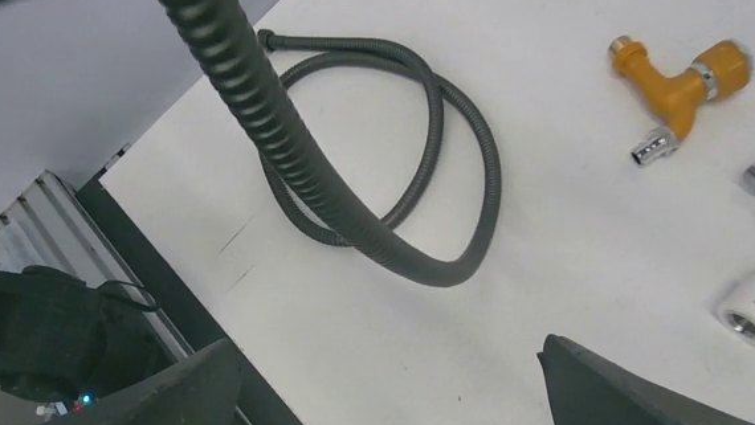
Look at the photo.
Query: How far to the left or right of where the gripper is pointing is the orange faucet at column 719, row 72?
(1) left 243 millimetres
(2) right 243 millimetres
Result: 2
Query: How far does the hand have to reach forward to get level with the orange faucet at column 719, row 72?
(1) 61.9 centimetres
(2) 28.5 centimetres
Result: 2
